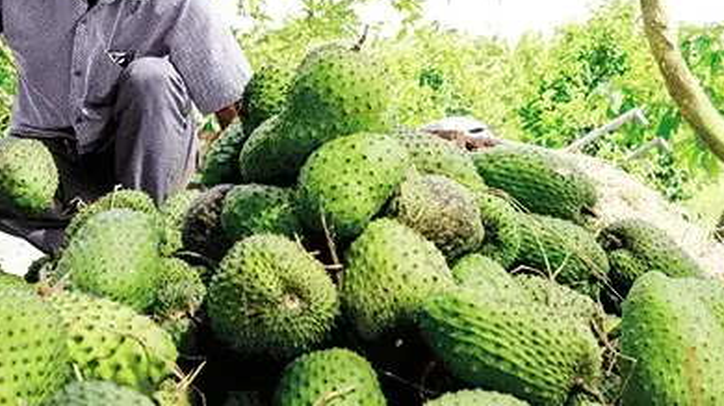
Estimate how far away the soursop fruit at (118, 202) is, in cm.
274.8
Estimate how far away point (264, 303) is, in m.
2.02
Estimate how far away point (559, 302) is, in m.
2.22
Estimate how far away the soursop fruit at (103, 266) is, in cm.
229.7
